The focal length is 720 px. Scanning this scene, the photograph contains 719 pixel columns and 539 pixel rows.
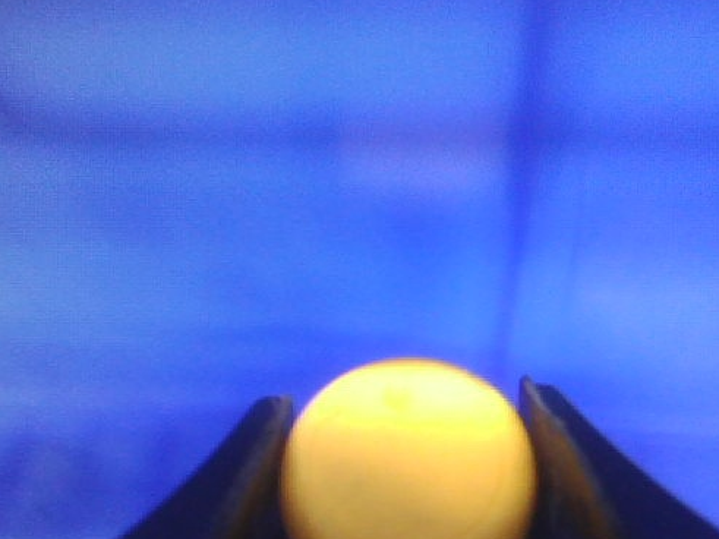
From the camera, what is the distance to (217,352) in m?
0.185

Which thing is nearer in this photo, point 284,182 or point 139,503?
point 284,182

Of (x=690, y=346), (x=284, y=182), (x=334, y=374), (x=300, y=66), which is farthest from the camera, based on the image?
(x=334, y=374)

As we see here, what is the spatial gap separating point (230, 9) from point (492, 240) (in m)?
0.061

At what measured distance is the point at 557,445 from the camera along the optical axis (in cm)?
9.3

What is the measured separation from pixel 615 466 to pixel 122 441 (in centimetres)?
16.1

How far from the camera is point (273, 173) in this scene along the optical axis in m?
0.118

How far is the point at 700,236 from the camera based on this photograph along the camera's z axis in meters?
0.121

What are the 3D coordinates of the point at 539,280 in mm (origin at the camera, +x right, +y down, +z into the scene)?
(35, 2, 138)

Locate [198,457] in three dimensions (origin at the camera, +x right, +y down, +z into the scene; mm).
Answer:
(-45, 52, 207)

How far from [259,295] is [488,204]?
2.27 inches

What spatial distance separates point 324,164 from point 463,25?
3.5cm

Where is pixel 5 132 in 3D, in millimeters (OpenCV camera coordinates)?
(-56, -22, 117)

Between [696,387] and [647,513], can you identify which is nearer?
[647,513]

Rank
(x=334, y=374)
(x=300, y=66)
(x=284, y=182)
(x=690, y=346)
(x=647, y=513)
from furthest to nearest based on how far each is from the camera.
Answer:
(x=334, y=374)
(x=690, y=346)
(x=284, y=182)
(x=300, y=66)
(x=647, y=513)

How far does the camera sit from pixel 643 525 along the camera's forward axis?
0.074 metres

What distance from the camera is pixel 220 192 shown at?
0.406 ft

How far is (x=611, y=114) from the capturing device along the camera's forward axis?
9.9 cm

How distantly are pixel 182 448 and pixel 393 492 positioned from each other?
122 millimetres

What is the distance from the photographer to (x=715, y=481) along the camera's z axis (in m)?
0.187

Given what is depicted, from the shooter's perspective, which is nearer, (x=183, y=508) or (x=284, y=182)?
(x=183, y=508)

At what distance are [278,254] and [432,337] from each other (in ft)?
0.147

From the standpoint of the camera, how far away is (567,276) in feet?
0.443
